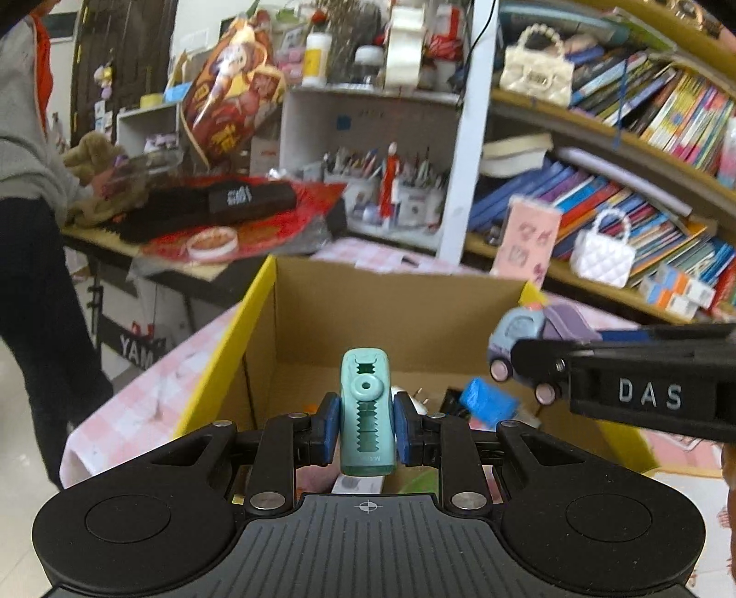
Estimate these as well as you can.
the open cardboard box at (258, 317) observed depth ... 244 mm.
the blue block at (490, 400) observed depth ... 238 mm.
the teal correction-tape dispenser at (366, 413) observed depth ... 132 mm.
pixel (239, 100) observed depth ... 581 mm.
